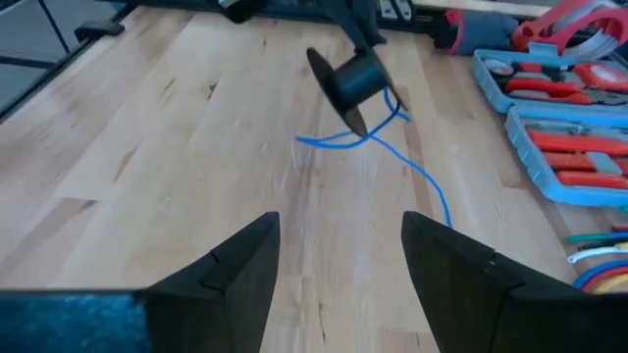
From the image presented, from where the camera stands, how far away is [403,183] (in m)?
0.29

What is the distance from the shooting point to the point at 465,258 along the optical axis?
72 millimetres

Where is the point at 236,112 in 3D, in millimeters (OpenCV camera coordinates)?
(-82, -70, 349)

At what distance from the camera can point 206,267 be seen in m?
0.07

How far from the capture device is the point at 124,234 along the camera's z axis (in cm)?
24.2

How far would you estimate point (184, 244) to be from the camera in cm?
24.0

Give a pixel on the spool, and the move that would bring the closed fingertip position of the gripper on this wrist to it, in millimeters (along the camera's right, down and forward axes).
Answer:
[350,83], offset (12, -72, 77)

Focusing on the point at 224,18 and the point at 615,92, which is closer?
the point at 615,92

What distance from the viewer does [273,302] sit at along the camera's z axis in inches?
8.50

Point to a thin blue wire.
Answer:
(393,147)

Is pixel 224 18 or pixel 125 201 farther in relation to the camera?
pixel 224 18

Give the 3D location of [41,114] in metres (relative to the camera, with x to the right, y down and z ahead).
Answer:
(-0.280, -0.064, 0.326)

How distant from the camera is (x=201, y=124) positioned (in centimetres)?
33.2

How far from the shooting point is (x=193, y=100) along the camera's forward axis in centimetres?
35.7

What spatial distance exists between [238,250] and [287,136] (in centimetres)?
25.9

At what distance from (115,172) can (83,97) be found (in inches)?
5.14

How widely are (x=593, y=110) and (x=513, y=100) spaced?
0.278 feet

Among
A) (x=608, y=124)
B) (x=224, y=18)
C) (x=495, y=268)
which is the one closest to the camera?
(x=495, y=268)

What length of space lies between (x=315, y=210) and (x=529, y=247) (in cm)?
17.7
